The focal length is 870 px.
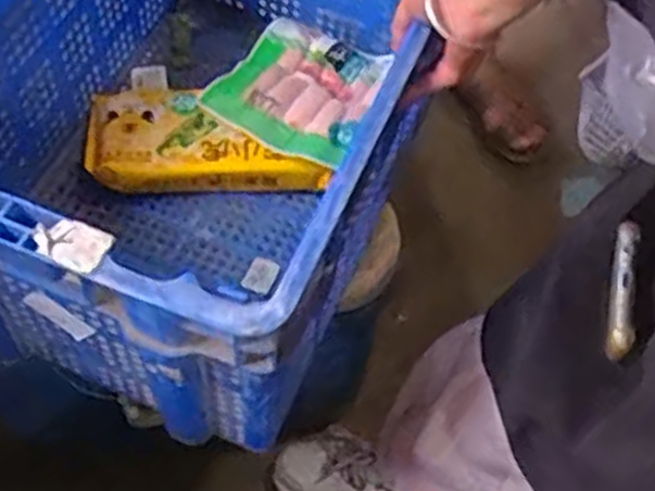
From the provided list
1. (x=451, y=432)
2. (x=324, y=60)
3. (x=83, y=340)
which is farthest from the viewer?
(x=324, y=60)

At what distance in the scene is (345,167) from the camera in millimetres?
578

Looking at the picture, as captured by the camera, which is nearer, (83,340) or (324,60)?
(83,340)

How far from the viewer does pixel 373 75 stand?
98.2cm

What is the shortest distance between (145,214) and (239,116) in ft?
0.492

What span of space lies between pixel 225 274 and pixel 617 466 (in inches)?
18.35

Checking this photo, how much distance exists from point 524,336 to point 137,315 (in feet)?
0.946

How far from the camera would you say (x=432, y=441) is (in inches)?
33.45

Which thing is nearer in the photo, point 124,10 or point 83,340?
point 83,340

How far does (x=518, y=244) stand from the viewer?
4.866 feet

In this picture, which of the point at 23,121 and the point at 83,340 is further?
the point at 23,121

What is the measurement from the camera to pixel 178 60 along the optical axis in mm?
1046

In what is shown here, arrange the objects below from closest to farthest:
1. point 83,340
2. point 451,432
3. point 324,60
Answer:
1. point 83,340
2. point 451,432
3. point 324,60

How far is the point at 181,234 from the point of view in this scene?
918mm

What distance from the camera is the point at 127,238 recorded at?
0.911 meters

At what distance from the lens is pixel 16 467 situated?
1070mm

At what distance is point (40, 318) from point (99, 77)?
14.69 inches

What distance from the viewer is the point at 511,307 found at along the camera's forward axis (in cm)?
69.5

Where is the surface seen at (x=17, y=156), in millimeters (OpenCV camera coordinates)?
(-320, -92, 888)

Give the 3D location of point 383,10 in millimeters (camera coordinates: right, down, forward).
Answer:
(65, -275, 1014)

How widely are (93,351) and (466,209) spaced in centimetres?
84.7

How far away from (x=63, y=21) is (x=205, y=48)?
22.1 cm

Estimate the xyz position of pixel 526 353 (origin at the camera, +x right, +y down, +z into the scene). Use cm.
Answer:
(14.9, 8.1, 65.2)
